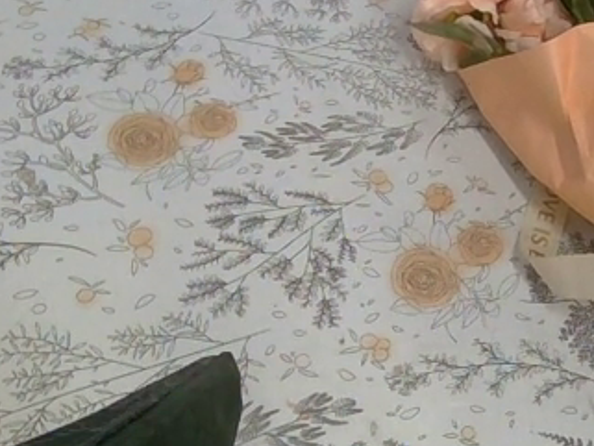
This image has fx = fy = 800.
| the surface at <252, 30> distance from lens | 54 centimeters |
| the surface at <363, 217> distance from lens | 47 centimeters |
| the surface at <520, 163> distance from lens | 49 centimeters |
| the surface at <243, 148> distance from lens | 49 centimeters |
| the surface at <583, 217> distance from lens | 45 centimeters |
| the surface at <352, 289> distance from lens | 44 centimeters |
